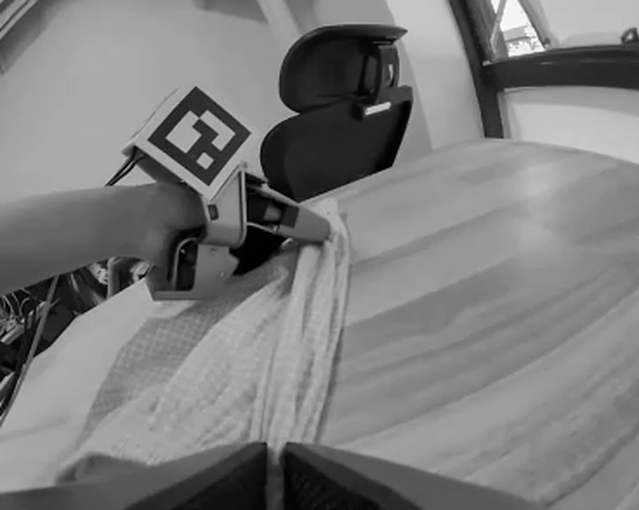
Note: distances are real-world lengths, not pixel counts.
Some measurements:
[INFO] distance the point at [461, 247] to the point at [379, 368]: 13.6 cm
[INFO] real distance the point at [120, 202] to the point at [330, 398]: 19.3 cm
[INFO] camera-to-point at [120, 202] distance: 15.9 cm
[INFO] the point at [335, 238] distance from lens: 28.3 cm
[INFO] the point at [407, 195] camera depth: 37.1 cm
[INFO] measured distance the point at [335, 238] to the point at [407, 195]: 15.3 cm
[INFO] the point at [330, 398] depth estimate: 12.5 cm
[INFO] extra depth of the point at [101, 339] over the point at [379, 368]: 17.6 cm
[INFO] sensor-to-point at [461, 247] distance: 21.5 cm
